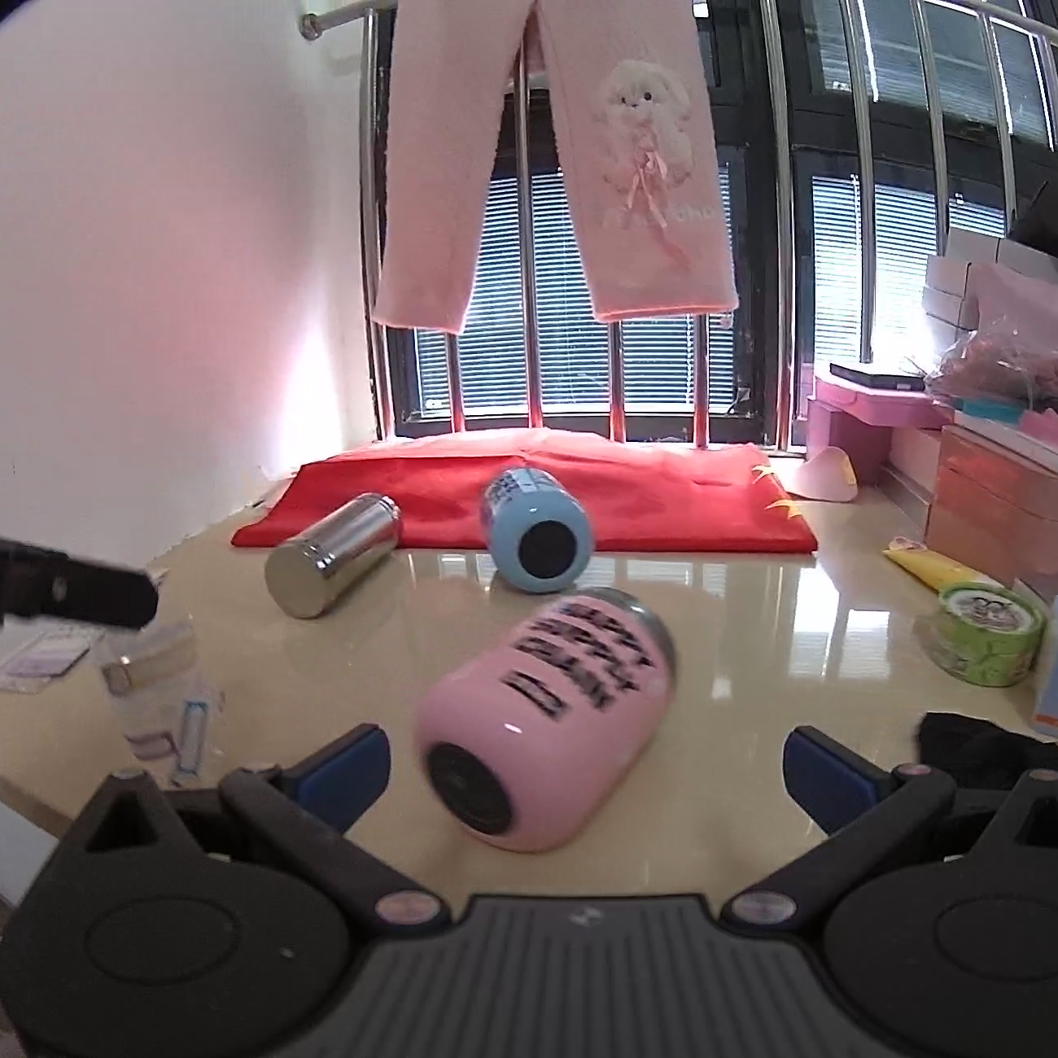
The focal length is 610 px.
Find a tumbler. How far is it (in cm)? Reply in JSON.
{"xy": [546, 715], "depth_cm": 21.7}
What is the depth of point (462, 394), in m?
0.95
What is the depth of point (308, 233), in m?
0.85
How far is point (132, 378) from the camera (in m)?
0.54
